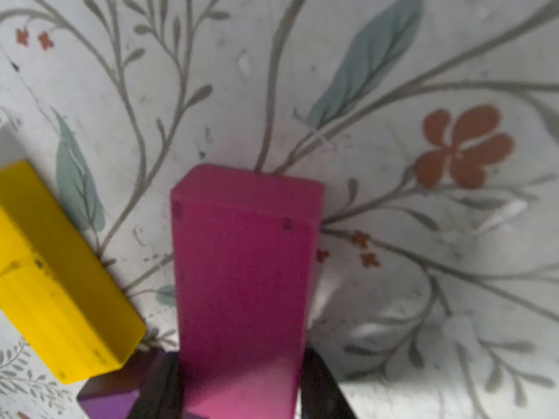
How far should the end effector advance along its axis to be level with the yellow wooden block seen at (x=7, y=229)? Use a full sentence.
Along the gripper's pointing direction, the yellow wooden block seen at (x=7, y=229) lies ahead of the fingertips by 1.2 centimetres.

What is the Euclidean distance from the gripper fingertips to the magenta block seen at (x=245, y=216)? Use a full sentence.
Distance from the claw tips to the magenta block seen at (x=245, y=216) is estimated at 5.0 centimetres.

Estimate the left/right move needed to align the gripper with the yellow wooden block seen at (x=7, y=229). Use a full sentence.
Relative to the jaws, the side-to-side position of the yellow wooden block seen at (x=7, y=229) is 6.1 centimetres to the left.

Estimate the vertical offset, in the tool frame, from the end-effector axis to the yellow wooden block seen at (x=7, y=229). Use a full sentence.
For the arm to point straight at the yellow wooden block seen at (x=7, y=229), its up/down shift in the gripper's frame is 3.4 centimetres up.

